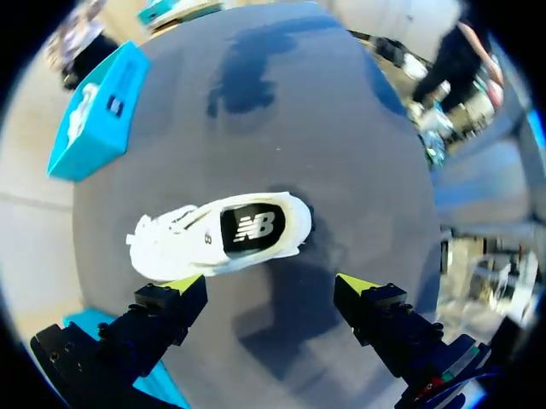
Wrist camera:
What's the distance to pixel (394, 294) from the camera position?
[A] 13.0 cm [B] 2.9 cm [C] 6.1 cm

[C]

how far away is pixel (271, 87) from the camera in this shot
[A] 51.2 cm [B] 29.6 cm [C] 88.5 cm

[B]

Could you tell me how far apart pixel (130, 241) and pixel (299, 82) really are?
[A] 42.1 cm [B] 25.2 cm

[A]

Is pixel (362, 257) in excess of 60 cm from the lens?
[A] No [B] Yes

[A]

